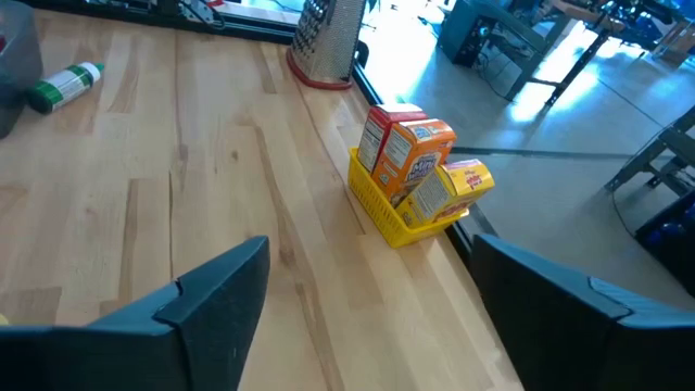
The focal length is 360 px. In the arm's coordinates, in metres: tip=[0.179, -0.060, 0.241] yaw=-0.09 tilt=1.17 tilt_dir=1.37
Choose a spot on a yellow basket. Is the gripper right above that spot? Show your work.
Yellow basket: pixel (399, 235)
Spot straight below the gripper: below the image
Error right in the image ≈ 0.118 m
Error up in the image ≈ 0.212 m
Image right, in the arm's axes = (cos(yaw), sin(yaw)) = (cos(-0.09), sin(-0.09)) = (0.996, -0.090)
Image up, in the arm's axes = (-sin(yaw), cos(yaw)) = (0.090, 0.996)
Move = error right × image right + error up × image up = 0.118 × (0.996, -0.090) + 0.212 × (0.090, 0.996) = (0.137, 0.201) m
Goal = tip + move = (0.179, -0.060) + (0.137, 0.201) = (0.316, 0.141) m
Distance to move = √(0.137² + 0.201²) = 0.243 m
Lined up (within 0.02 m)? 0.243 ≥ 0.02, so no
